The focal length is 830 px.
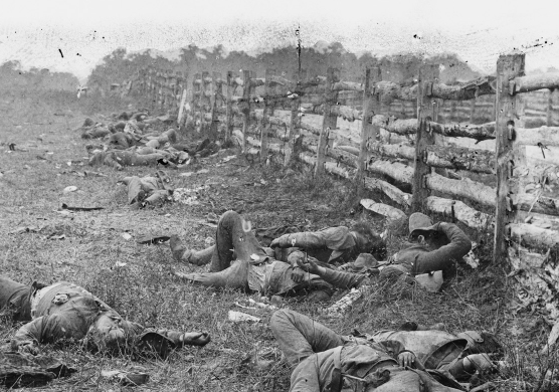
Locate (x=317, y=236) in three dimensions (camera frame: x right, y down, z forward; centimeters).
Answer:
(31, 34, 701)

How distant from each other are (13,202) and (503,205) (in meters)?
4.33

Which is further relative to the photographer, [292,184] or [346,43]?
[292,184]

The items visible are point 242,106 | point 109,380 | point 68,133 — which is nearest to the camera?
point 109,380

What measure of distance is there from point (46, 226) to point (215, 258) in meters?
1.86

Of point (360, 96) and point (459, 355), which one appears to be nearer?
point (459, 355)

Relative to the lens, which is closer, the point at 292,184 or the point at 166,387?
the point at 166,387

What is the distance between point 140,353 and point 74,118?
2238 mm

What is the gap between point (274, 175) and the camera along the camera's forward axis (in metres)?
12.0

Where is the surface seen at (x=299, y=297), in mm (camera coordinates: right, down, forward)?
(140, 746, 6216)

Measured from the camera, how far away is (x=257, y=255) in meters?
6.79

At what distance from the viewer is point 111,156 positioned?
1194 centimetres

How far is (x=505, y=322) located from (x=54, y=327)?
9.53 feet

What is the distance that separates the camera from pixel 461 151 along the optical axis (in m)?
7.68

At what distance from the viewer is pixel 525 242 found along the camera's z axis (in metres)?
6.15

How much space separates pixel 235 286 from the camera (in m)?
6.23

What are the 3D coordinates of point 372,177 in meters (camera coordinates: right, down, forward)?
(1.03, -0.21, 9.45)

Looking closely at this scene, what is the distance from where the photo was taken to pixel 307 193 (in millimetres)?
10365

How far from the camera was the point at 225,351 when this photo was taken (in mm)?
4840

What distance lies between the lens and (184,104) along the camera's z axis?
16.5 meters

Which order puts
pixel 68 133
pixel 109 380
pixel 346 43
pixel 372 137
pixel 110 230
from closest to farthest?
pixel 109 380 < pixel 346 43 < pixel 68 133 < pixel 110 230 < pixel 372 137

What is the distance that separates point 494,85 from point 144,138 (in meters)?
8.47

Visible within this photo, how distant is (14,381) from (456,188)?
469cm
